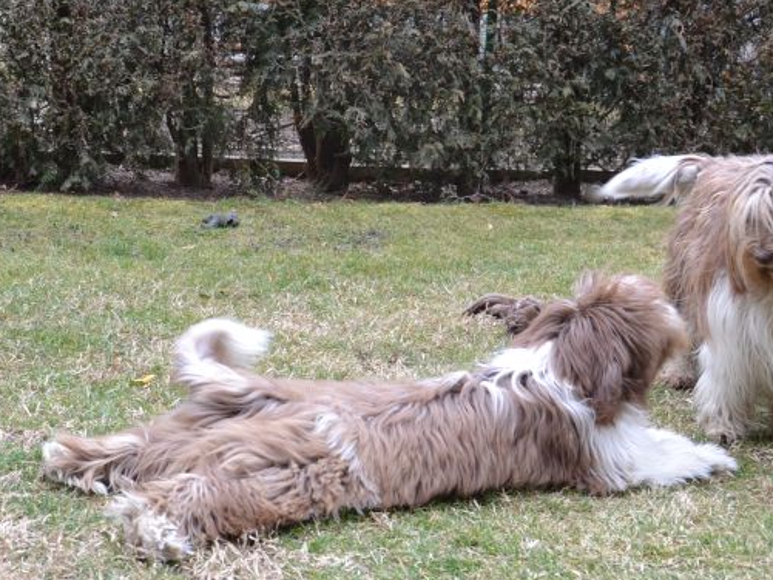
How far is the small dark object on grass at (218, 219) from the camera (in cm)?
881.2
